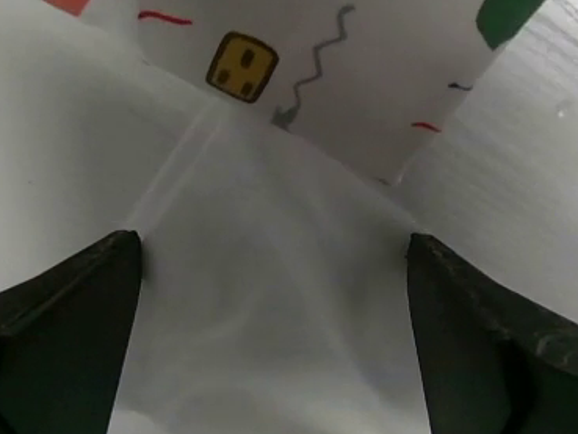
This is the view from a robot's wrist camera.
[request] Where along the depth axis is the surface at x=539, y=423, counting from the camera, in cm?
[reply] 6.8
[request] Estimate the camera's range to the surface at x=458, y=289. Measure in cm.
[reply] 10.5
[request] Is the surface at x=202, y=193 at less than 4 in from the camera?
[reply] no
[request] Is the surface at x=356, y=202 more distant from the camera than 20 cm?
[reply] no
